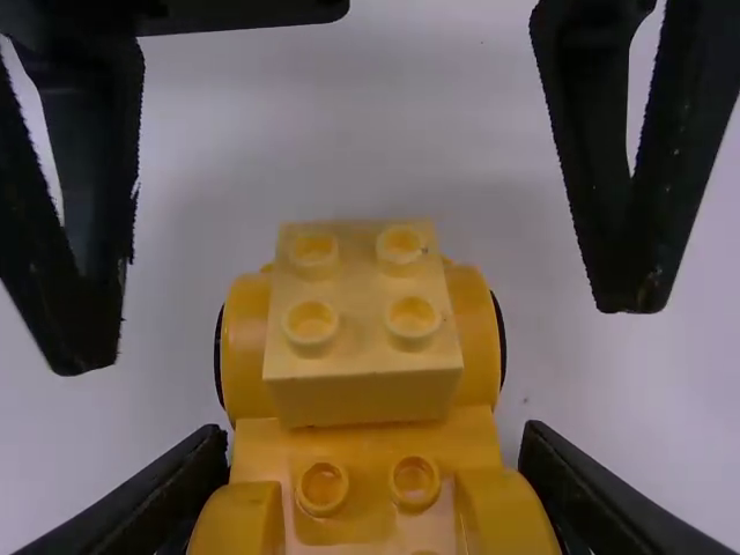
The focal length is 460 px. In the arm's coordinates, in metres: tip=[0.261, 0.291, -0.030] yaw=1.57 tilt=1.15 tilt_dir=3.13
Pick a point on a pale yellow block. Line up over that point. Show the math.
Pale yellow block: pixel (360, 330)
Spot straight below the gripper: (374, 449)
Offset right in the image ≈ -0.002 m
Offset up in the image ≈ 0.009 m
Image right, in the arm's axes = (cos(yaw), sin(yaw)) = (cos(1.57), sin(1.57)) = (0.001, 1.000)
Image up, in the arm's axes = (-sin(yaw), cos(yaw)) = (-1.000, 0.001)
Move = offset right × image right + offset up × image up = -0.002 × (0.001, 1.000) + 0.009 × (-1.000, 0.001) = (-0.009, -0.002) m
New position = tip + move = (0.261, 0.291) + (-0.009, -0.002) = (0.252, 0.289) m
Distance to move = √((-0.009)² + (-0.002)²) = 0.009 m
Already lined up (within 0.02 m)? 0.009 < 0.02, so yes
